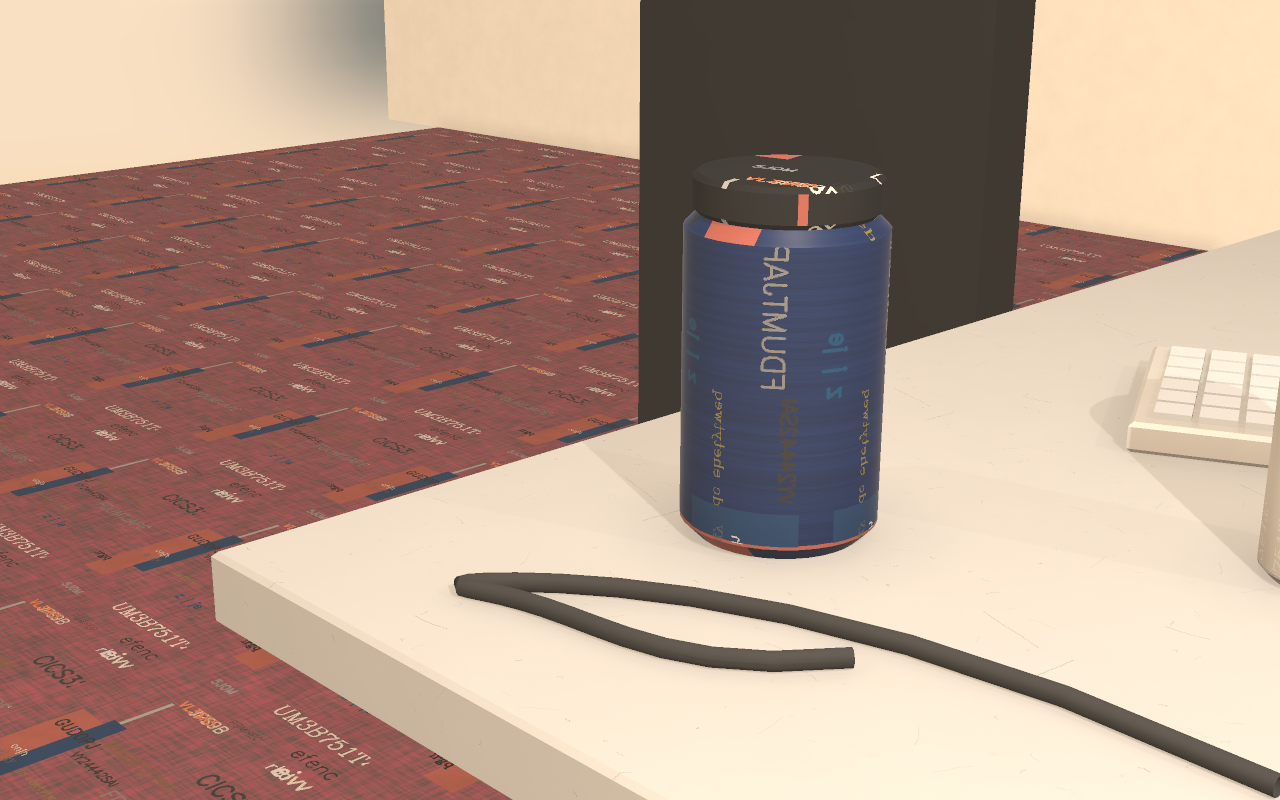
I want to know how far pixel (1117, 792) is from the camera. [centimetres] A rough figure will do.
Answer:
48
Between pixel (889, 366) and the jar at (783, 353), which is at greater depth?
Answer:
pixel (889, 366)
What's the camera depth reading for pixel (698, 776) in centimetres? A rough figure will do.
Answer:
48
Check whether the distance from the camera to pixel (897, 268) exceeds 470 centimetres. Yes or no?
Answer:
No
